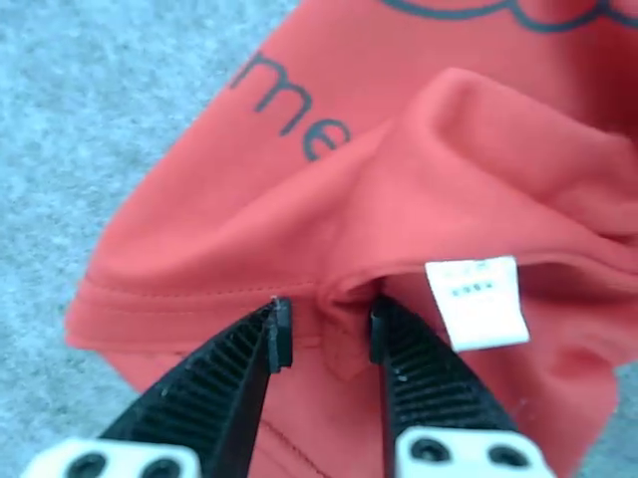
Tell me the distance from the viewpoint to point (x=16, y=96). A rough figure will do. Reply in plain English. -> 12 centimeters.
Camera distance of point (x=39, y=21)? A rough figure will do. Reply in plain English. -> It's 12 centimeters away.
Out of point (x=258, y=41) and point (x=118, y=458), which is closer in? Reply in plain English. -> Point (x=118, y=458).
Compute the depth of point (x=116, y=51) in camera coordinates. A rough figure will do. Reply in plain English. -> 12 centimeters.
